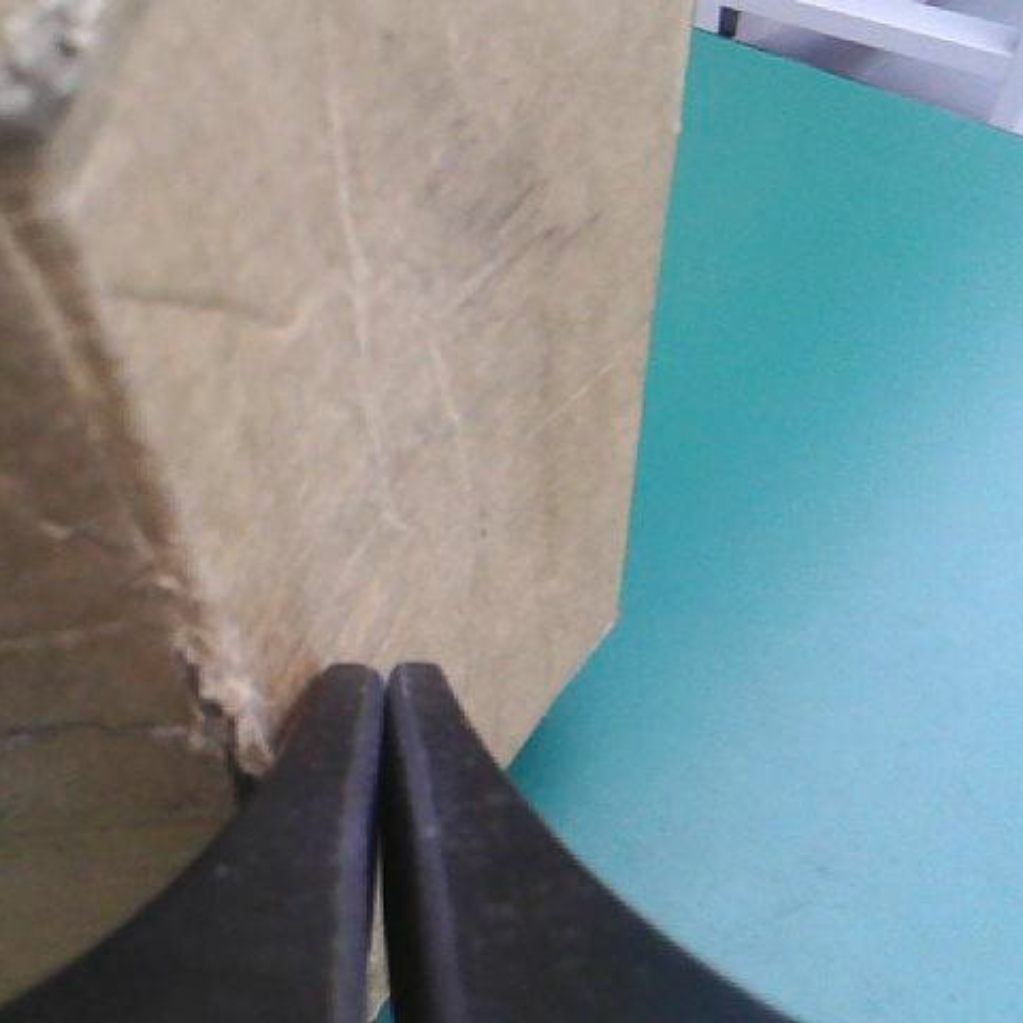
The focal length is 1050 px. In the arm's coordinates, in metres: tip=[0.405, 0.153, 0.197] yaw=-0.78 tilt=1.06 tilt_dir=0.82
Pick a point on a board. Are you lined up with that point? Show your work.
Board: at (395, 322)
Where the gripper would land if lowered straight down: (405, 1017)
Error right in the picture ≈ 0.002 m
Error up in the picture ≈ 0.033 m
Picture right, in the arm's axes = (cos(yaw), sin(yaw)) = (cos(-0.78), sin(-0.78)) = (0.711, -0.703)
Picture up, in the arm's axes = (-sin(yaw), cos(yaw)) = (0.703, 0.711)
Move = error right * picture right + error up * picture up = 0.002 * (0.711, -0.703) + 0.033 * (0.703, 0.711) = (0.025, 0.022) m
Target = tip + move = (0.405, 0.153) + (0.025, 0.022) = (0.430, 0.175) m
Length of the move = sqrt(0.025^2 + 0.022^2) = 0.033 m
Lined up (within 0.02 m)? 0.033 >= 0.02, so no
